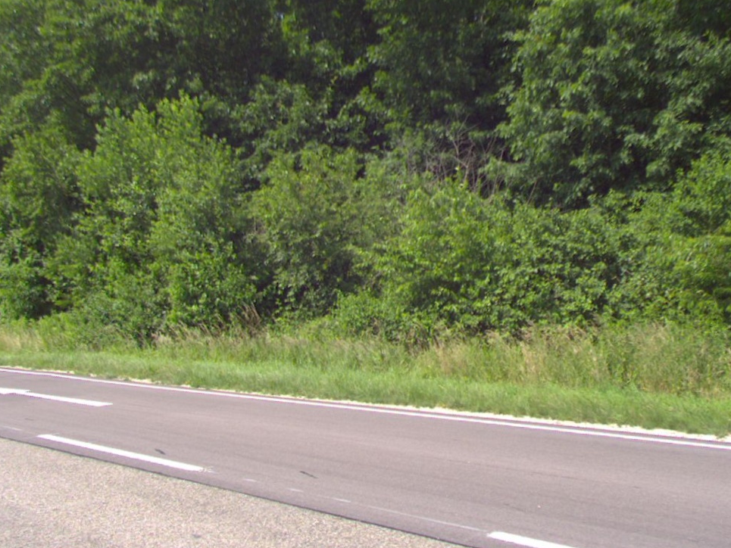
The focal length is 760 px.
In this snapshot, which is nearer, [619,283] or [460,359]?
[460,359]

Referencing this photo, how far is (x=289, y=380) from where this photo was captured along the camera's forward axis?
42.0 ft

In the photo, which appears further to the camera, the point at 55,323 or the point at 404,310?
the point at 55,323

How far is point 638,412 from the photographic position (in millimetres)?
9266

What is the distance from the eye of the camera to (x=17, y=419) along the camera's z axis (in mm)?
10208

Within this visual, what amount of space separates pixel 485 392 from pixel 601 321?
8.29 feet

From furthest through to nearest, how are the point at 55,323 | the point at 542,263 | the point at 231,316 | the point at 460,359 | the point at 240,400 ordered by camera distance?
the point at 55,323 > the point at 231,316 > the point at 542,263 > the point at 460,359 > the point at 240,400

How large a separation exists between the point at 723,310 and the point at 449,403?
4.91 m

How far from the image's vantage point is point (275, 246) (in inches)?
781

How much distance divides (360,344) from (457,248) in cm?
314

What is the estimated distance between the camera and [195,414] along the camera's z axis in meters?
10.4

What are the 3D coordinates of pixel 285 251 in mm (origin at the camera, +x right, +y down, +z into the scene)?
(-2354, -634, 22253)

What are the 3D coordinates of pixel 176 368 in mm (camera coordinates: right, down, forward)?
(-4174, 2045, 16500)

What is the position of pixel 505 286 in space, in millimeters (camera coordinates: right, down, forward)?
(2707, 235, 14710)

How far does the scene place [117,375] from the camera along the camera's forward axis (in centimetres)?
1655

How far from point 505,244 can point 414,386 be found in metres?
5.02

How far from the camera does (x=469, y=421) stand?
941 cm

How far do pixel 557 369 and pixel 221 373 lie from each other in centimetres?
667

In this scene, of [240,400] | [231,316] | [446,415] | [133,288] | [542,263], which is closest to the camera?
[446,415]

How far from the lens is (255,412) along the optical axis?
10567 mm

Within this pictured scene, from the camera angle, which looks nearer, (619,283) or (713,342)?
(713,342)

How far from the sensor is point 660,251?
13.8m

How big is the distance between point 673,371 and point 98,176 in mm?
18321
